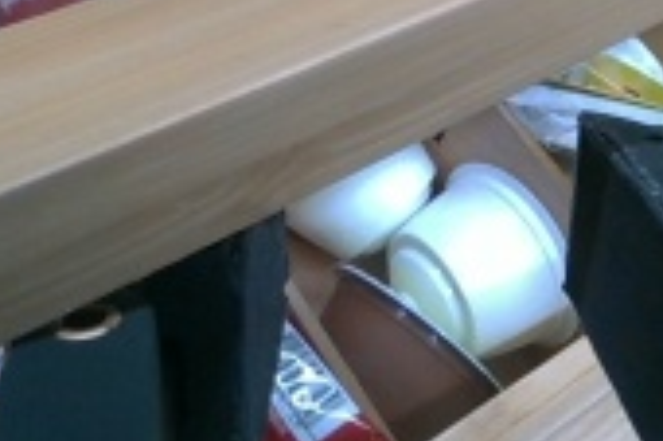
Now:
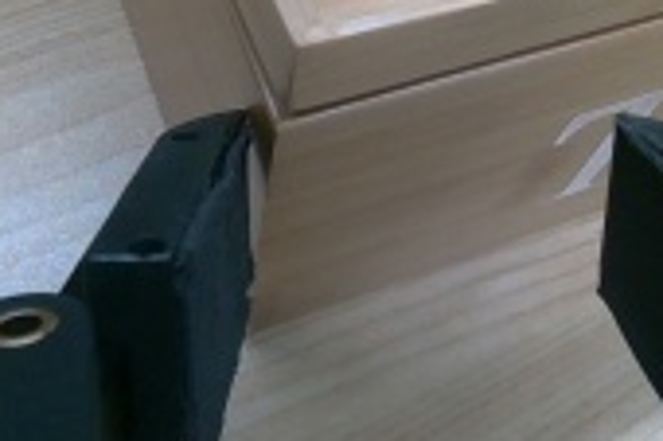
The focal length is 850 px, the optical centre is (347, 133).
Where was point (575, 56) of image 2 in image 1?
out of view
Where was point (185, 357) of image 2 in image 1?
on the gripper
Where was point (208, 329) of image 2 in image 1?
on the gripper
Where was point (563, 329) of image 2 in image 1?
out of view
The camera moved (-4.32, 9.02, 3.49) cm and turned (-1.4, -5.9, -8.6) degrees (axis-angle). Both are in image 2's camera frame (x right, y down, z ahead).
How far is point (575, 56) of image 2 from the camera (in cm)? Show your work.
In image 1: out of view, so can't triangulate
Depth by eye ≈ 9.3 cm
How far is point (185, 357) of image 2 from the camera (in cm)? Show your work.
In image 1: it moves with the camera, so can't triangulate
Depth by eye ≈ 7.3 cm
